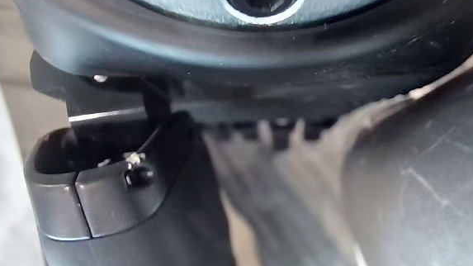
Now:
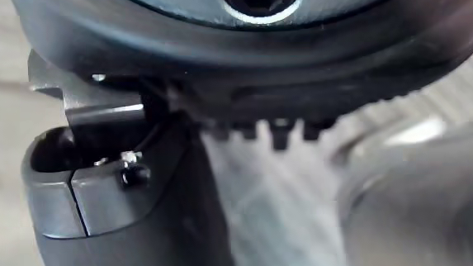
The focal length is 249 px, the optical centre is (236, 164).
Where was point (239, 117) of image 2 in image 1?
on the gripper
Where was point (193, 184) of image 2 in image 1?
on the gripper
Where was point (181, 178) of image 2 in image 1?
on the gripper
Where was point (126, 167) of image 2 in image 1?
on the gripper
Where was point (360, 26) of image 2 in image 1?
on the gripper
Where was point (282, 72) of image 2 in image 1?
on the gripper
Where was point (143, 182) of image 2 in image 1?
on the gripper
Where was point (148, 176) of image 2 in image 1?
on the gripper
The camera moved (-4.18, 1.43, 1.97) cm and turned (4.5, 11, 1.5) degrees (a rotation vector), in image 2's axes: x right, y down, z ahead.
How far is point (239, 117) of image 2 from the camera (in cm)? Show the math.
Match in image 1: it moves with the camera, so can't triangulate
Depth ~ 7.8 cm
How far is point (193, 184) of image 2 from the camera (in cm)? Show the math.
Match in image 1: it moves with the camera, so can't triangulate
Depth ~ 6.5 cm
